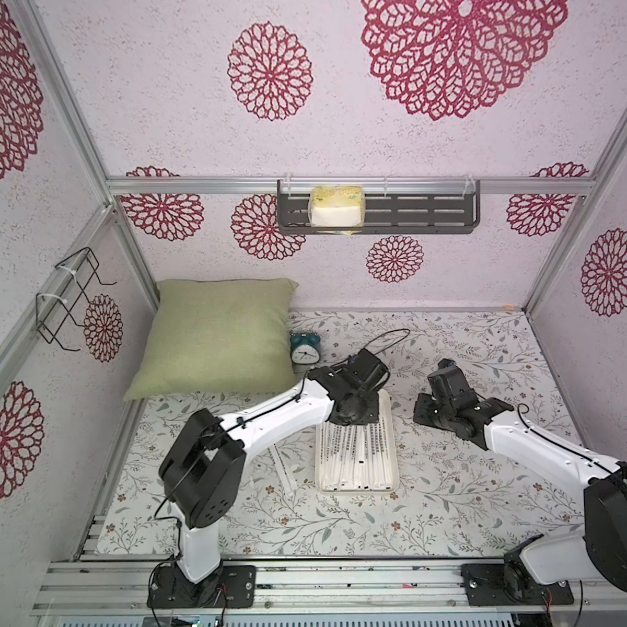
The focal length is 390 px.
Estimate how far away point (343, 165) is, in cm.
93.2
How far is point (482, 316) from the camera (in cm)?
123.7
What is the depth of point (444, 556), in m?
0.797
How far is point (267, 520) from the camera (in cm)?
83.6
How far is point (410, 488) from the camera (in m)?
0.884
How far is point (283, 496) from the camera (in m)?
0.872
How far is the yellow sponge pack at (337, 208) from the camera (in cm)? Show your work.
Opposite edges: (337, 184), (337, 233)
Actual span ≈ 11.4 cm
Span in the image = 233 - 184 = 49 px
Depth = focal length · actual span / span in the image = 390 · 11.4 / 49 = 90.7 cm
